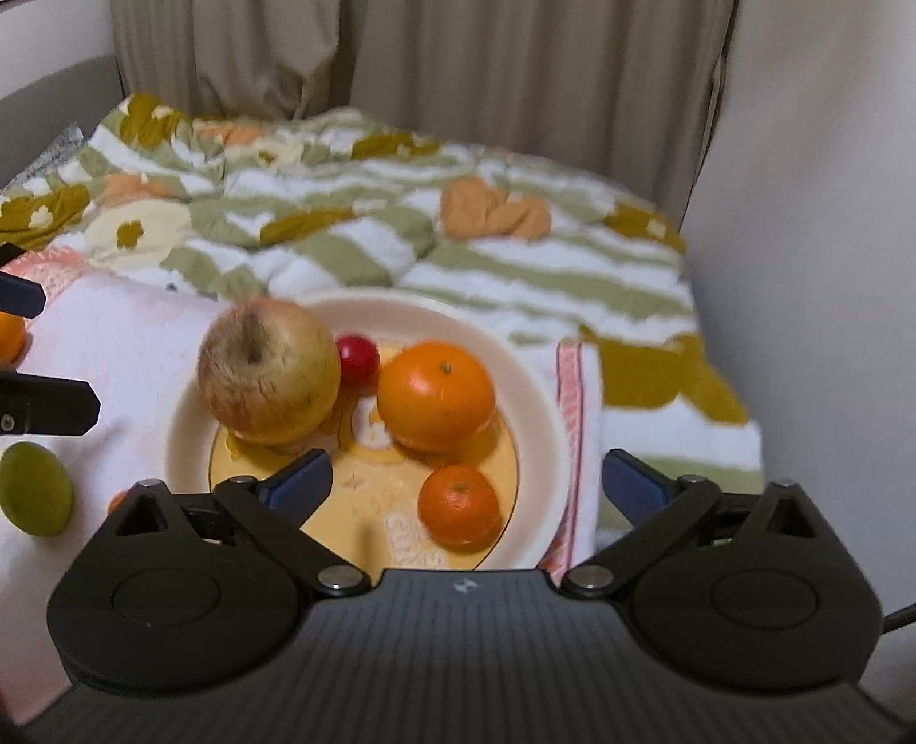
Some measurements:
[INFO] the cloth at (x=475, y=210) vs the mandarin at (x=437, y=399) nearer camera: The mandarin
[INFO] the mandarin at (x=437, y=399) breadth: 5.6 cm
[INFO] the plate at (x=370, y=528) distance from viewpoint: 18.5 cm
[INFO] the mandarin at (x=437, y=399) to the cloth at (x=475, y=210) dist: 62.9 cm
